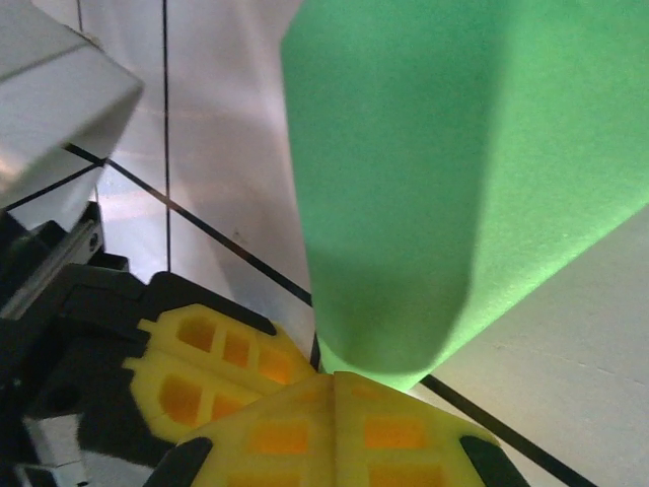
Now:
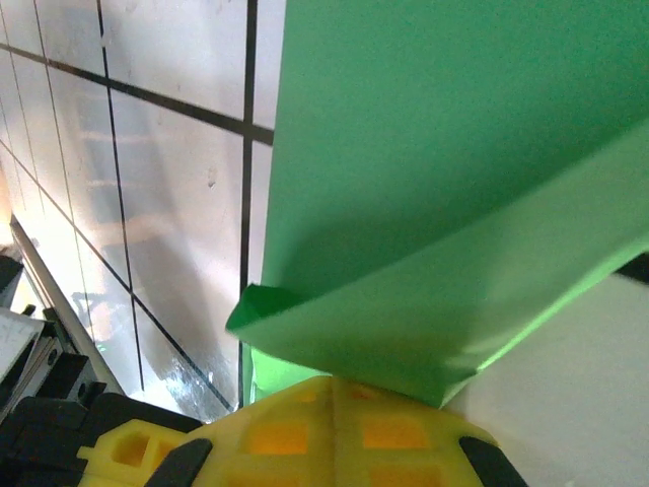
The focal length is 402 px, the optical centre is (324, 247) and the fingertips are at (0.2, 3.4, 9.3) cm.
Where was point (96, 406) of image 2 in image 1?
[155, 282]
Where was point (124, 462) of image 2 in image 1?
[191, 343]
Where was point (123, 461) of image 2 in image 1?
[190, 342]
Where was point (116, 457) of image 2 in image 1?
[181, 336]
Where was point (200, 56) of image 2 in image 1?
out of view
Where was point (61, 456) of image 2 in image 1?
[119, 322]
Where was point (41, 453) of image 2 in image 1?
[95, 315]
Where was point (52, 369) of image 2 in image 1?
[93, 256]
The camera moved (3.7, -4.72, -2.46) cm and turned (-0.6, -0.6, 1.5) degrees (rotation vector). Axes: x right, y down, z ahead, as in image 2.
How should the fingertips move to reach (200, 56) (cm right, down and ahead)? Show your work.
Match in image 1: out of view, so can't triangulate
Depth ≈ 10.6 cm
Right of the camera = (x − centre x) × depth ÷ focal length = (200 − 324) × 10.6 ÷ 402 = -3.3 cm
Down from the camera = (y − centre y) × depth ÷ focal length = (56 − 247) × 10.6 ÷ 402 = -5.0 cm
Offset = (right, down, depth) − fingertips = (-3.3, -5.0, 10.6) − (0.2, 3.4, 9.3) = (-3.5, -8.4, 1.3) cm
Between the fingers? no
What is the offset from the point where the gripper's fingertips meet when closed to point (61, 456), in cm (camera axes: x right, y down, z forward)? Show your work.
Match in image 1: (119, 322)
Lens distortion: small
With the camera's turn undone = (119, 322) rotated by (0.6, 0.6, -1.5) degrees = (127, 323)
Parallax in y = 323 − 456 = -133 px
Pixels from centre = 323 − 247 = 76 px
Depth = (focal length × move down − pixels from centre × move ahead) ÷ parallax = (402 × (-4.72) − 76 × (-2.46)) ÷ (-133) = (-1897.44 − (-186.96)) ÷ (-133) = -1710.48 ÷ (-133) = 12.9 cm
Right of the camera ≈ -8.6 cm
Down from the camera ≈ 6.8 cm
Offset = (right, down, depth) − fingertips = (-8.6, 6.8, 12.9) − (0.2, 3.4, 9.3) = (-8.8, 3.4, 3.6) cm
Between the fingers? no
